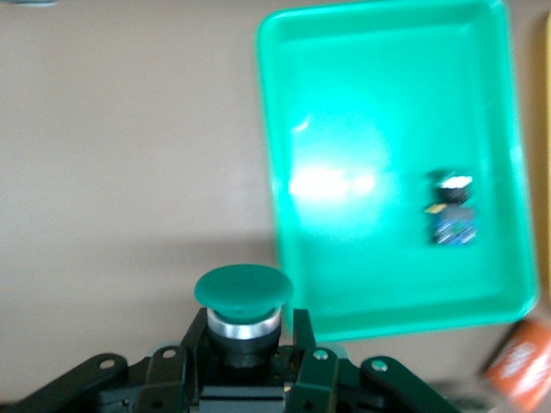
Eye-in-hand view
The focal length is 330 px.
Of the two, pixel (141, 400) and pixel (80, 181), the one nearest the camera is pixel (141, 400).
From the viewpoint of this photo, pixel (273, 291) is 12.7 centimetres away.
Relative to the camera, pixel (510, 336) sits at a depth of 35.3 centimetres.
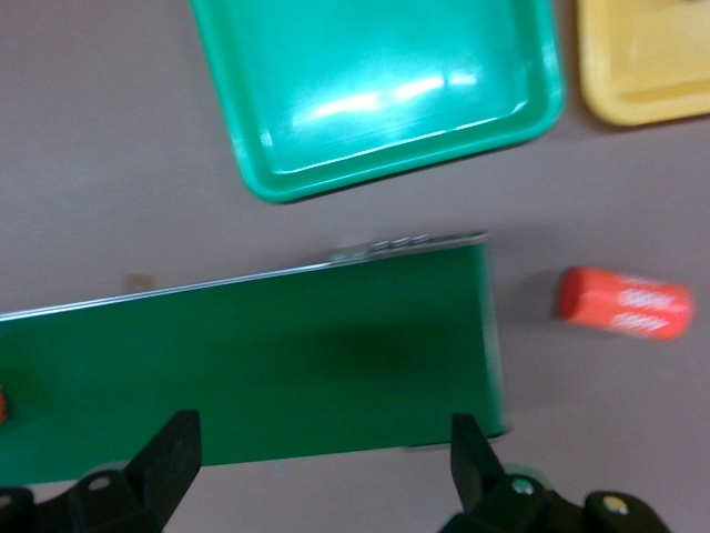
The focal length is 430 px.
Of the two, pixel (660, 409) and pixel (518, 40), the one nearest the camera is pixel (518, 40).
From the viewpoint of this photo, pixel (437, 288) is 30.4 centimetres away.
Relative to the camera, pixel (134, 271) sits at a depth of 39.7 centimetres.
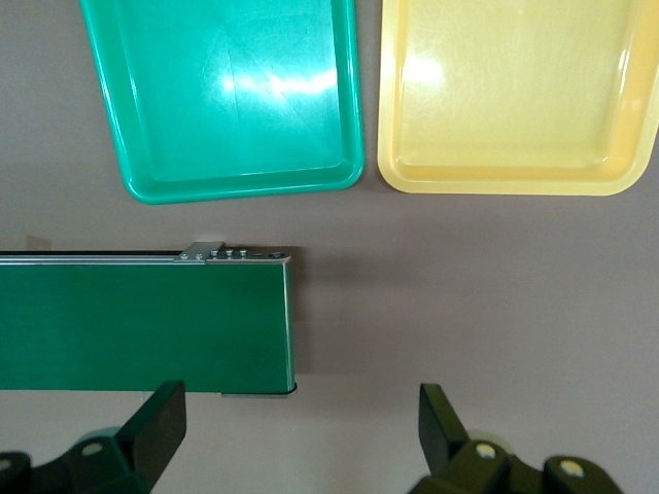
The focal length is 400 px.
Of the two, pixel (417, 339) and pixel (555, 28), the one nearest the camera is pixel (555, 28).
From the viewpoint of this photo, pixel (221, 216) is 44.7 centimetres away.
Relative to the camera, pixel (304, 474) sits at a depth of 55.9 centimetres.
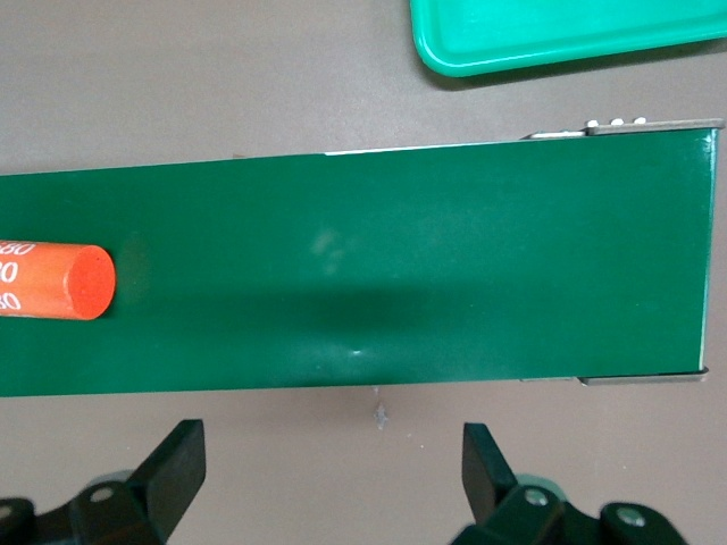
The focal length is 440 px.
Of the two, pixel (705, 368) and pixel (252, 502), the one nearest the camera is pixel (705, 368).
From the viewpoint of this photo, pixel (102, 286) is 27.1 centimetres away.
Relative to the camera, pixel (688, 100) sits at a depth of 31.5 centimetres.
